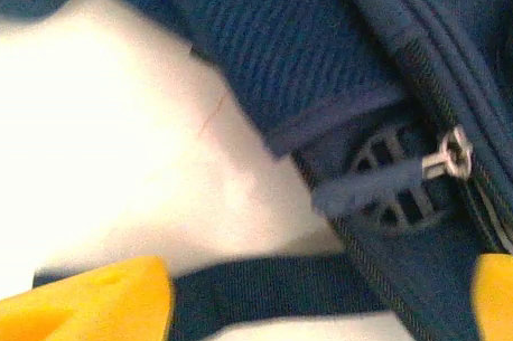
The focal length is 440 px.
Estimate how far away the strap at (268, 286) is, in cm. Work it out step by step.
Real size: about 2.2 cm
Edge pixels: (263, 259), (274, 318)
Size in the image = sqrt((274 - 263)^2 + (318 - 259)^2) = 60 px
Distance from the camera = focal length * real size / size in the image = 440 * 2.2 / 60 = 16.1 cm
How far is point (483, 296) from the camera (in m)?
0.09
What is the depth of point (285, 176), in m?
0.17
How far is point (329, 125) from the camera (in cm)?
12.1
